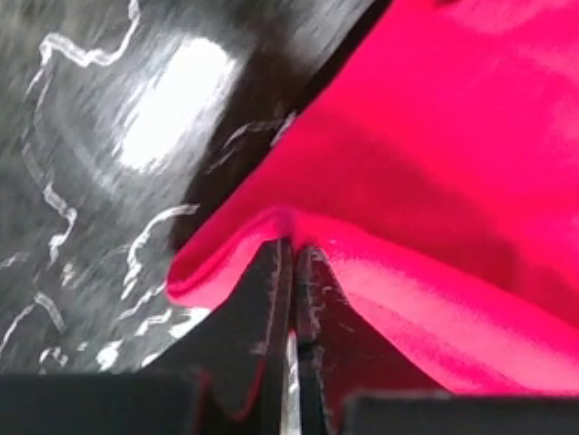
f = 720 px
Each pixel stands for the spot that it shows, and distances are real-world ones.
point-to-point distance the point at (513, 136)–the point at (232, 114): 7.7 cm
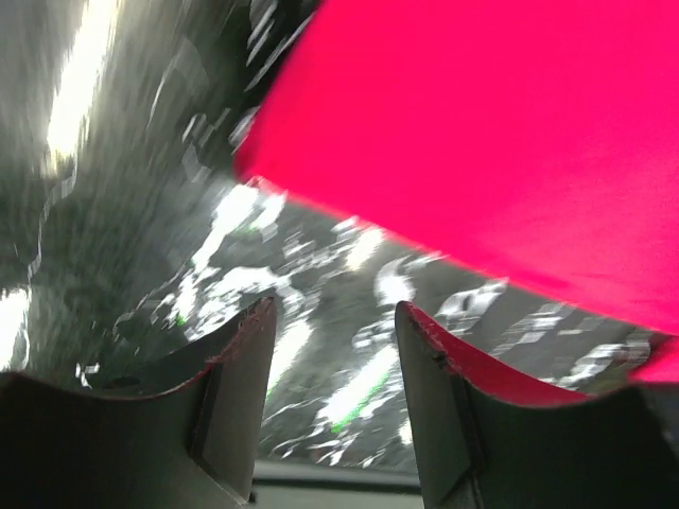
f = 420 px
point-to-point distance the point at (327, 346)–the point at (196, 313): 7.9 cm
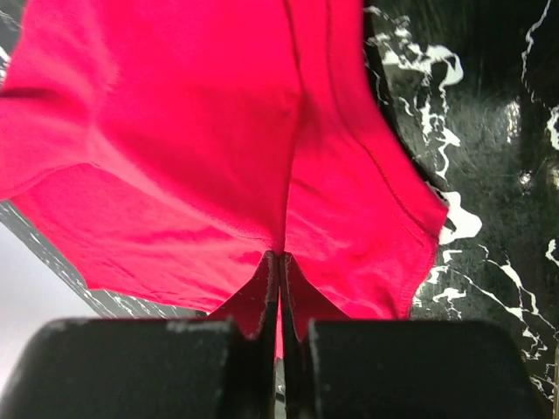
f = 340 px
point-to-point distance the point at (113, 26)–the point at (293, 310): 19.5 cm
